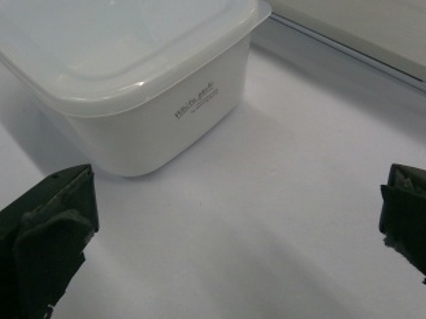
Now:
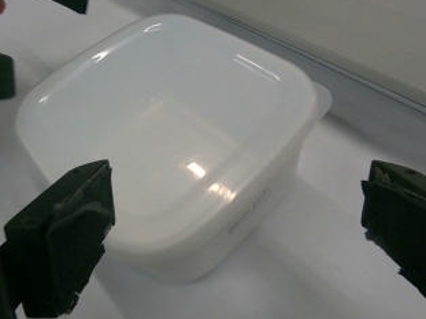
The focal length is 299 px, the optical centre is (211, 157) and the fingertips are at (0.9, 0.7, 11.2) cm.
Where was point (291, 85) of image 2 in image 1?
out of view
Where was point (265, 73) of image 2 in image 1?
out of view
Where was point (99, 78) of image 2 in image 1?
out of view
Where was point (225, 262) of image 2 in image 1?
[173, 164]
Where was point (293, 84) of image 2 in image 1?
out of view
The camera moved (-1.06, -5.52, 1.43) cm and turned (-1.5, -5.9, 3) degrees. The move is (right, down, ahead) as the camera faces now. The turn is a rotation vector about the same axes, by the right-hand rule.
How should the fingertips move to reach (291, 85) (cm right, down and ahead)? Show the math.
Match in image 1: out of view, so can't triangulate
Depth by eye ≈ 13.0 cm
Right of the camera = (x - centre x) * depth / focal length = (291 - 211) * 13.0 / 299 = 3.5 cm
Down from the camera = (y - centre y) * depth / focal length = (85 - 157) * 13.0 / 299 = -3.1 cm
From the fingertips = (right, down, depth) - fingertips = (3.5, -3.1, 13.0) - (0.9, 0.7, 11.2) = (2.6, -3.8, 1.8) cm
Between the fingers? no
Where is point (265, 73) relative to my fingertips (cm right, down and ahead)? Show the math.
Match in image 1: out of view, so can't triangulate
Depth by eye ≈ 13.7 cm
Right of the camera = (x - centre x) * depth / focal length = (265 - 211) * 13.7 / 299 = 2.5 cm
Down from the camera = (y - centre y) * depth / focal length = (73 - 157) * 13.7 / 299 = -3.8 cm
From the fingertips = (right, down, depth) - fingertips = (2.5, -3.8, 13.7) - (0.9, 0.7, 11.2) = (1.6, -4.5, 2.5) cm
Between the fingers? no
